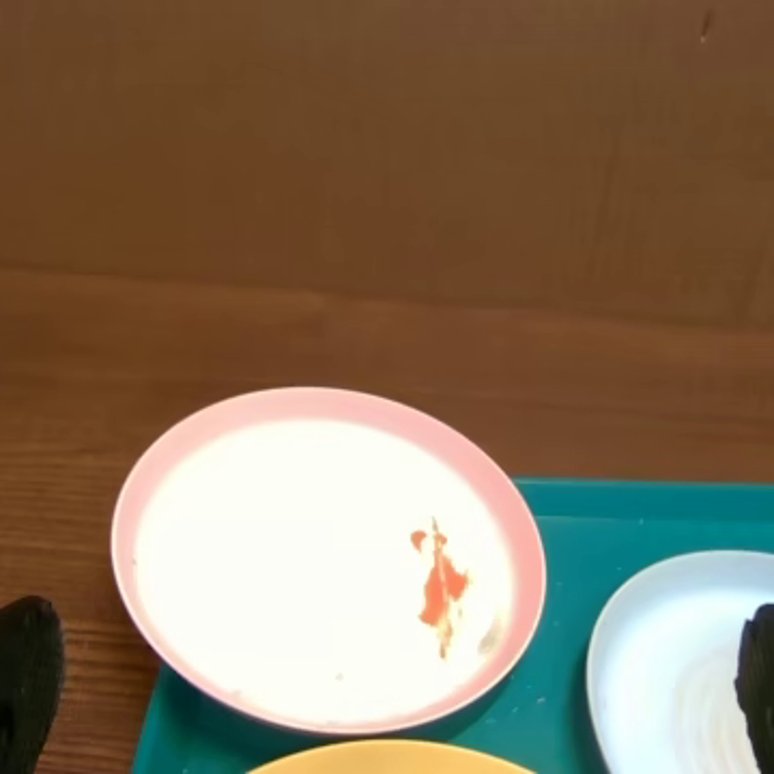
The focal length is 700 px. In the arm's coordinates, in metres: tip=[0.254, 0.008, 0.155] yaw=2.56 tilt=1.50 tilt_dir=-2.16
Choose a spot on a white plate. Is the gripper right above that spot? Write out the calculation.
White plate: at (665, 637)
Where the gripper would land: below the picture
Error right in the picture ≈ 0.127 m
Error up in the picture ≈ 0.138 m
Picture right, in the arm's axes = (cos(yaw), sin(yaw)) = (cos(2.56), sin(2.56)) = (-0.836, 0.549)
Picture up, in the arm's axes = (-sin(yaw), cos(yaw)) = (-0.549, -0.836)
Move = error right × picture right + error up × picture up = 0.127 × (-0.836, 0.549) + 0.138 × (-0.549, -0.836) = (-0.182, -0.046) m
Target = tip + move = (0.254, 0.008) + (-0.182, -0.046) = (0.072, -0.038) m
Distance to move = √((-0.182)² + (-0.046)²) = 0.188 m
Lined up (within 0.02 m)? 0.188 ≥ 0.02, so no
